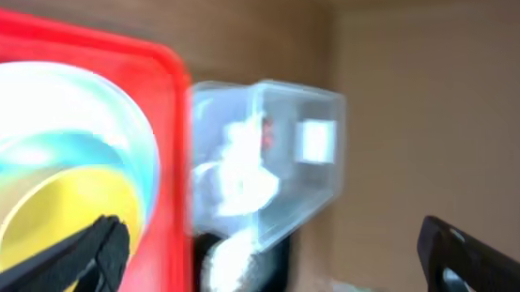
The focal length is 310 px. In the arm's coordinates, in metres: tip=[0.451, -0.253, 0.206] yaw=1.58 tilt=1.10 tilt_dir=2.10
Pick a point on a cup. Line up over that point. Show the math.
Cup: at (29, 226)
Where the gripper would land: (68, 186)
Gap right in the image ≈ -0.017 m
Gap up in the image ≈ -0.017 m
Image right, in the arm's axes = (cos(yaw), sin(yaw)) = (cos(1.58), sin(1.58)) = (-0.009, 1.000)
Image up, in the arm's axes = (-sin(yaw), cos(yaw)) = (-1.000, -0.009)
Move = gap right × image right + gap up × image up = -0.017 × (-0.009, 1.000) + (-0.017) × (-1.000, -0.009) = (0.017, -0.017) m
Goal = tip + move = (0.451, -0.253) + (0.017, -0.017) = (0.468, -0.270) m
Distance to move = √(0.017² + (-0.017)²) = 0.024 m
Lined up already (within 0.02 m)? 0.024 ≥ 0.02, so no
